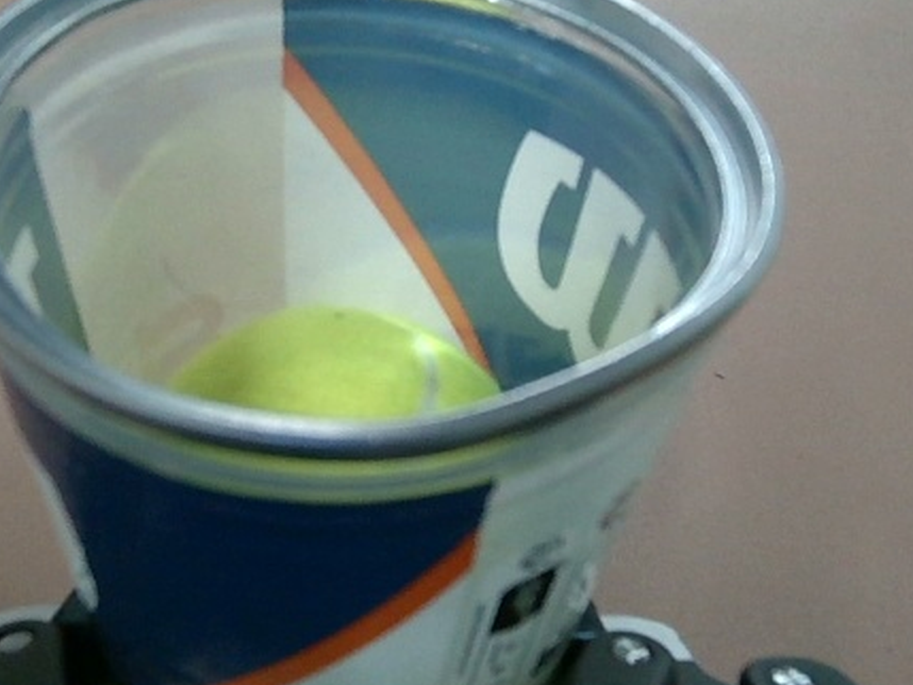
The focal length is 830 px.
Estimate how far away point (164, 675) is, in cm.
10.3
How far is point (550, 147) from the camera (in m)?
0.143
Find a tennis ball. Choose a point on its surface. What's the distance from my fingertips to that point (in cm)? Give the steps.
Where the fingertips would meet: at (342, 595), depth ~ 16.4 cm
Tennis ball: at (309, 360), depth ~ 17.1 cm
Forward = object depth - fingertip depth = 17.1 - 16.4 = 0.7 cm
Right of the fingertips ~ -0.7 cm
Down from the fingertips ~ -4.6 cm
Total distance = sqrt(forward**2 + right**2 + down**2) = sqrt(0.7**2 + (-0.7)**2 + (-4.6)**2) = 4.7 cm
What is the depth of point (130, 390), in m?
0.075
